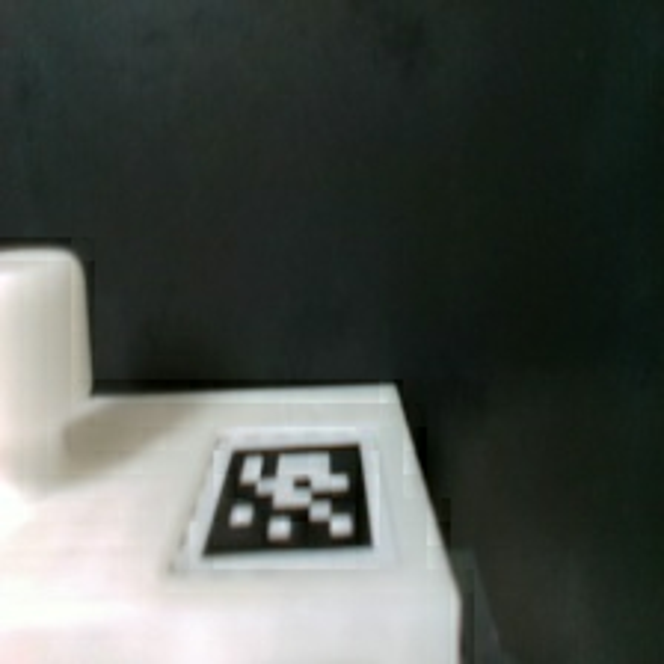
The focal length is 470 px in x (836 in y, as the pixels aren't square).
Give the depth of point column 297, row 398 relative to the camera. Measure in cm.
8.8 centimetres.
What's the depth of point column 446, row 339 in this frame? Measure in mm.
88 millimetres.
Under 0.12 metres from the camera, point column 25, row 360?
Yes.
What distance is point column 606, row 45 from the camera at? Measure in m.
0.080 metres.
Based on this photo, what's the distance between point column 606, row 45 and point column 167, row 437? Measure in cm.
8.2 centimetres.
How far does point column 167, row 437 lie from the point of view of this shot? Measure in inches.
3.0 inches.
